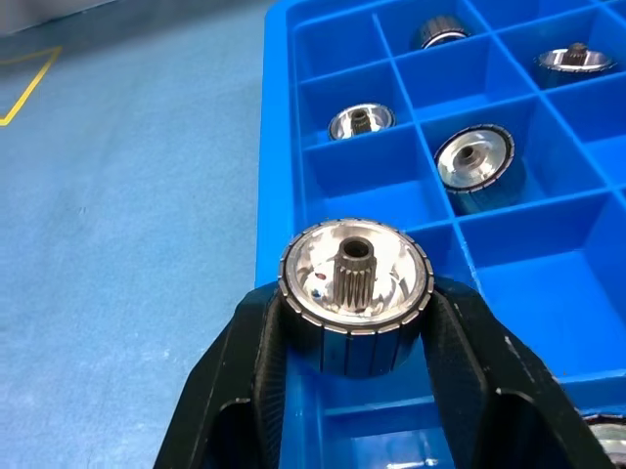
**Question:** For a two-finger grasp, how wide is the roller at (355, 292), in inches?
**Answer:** 1.4 inches

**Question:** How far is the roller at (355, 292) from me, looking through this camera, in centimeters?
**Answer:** 8.9 centimeters

